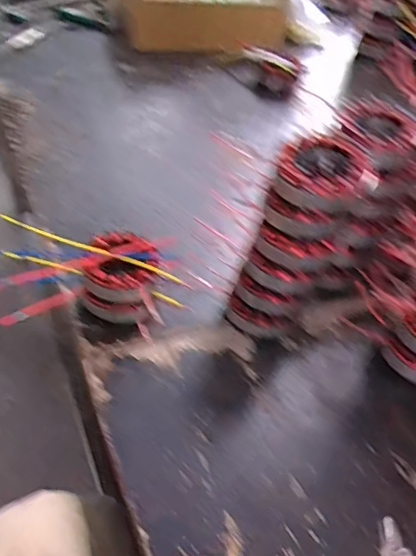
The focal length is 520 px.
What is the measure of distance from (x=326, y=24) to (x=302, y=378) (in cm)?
92.7

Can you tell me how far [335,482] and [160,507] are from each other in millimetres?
169

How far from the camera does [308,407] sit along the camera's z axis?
0.53 meters

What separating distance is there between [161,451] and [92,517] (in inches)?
4.25

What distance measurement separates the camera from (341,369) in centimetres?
57.2

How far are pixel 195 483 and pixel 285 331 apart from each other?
208 millimetres

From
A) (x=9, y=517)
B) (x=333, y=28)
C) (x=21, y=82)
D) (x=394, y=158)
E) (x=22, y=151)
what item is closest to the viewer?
(x=9, y=517)

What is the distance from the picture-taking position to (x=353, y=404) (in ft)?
1.78

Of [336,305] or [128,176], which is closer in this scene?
[336,305]

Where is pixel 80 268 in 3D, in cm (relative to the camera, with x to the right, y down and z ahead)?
(-13.2, -0.8, 53.7)

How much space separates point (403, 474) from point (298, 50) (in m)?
1.01

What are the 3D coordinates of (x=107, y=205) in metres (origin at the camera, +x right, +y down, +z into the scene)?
(-0.164, -0.112, 0.858)

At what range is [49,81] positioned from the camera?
3.563 ft

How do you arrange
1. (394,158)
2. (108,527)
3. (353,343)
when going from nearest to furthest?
(108,527) → (394,158) → (353,343)

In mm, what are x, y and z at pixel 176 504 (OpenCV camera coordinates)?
(-27, 197, 425)

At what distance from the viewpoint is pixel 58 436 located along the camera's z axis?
1042mm

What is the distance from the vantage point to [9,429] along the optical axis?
1.10m

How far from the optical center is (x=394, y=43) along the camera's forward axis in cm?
116.1

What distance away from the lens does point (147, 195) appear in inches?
35.58

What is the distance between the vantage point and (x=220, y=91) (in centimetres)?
105.0

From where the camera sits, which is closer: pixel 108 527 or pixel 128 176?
pixel 108 527

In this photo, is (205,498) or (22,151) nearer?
(205,498)
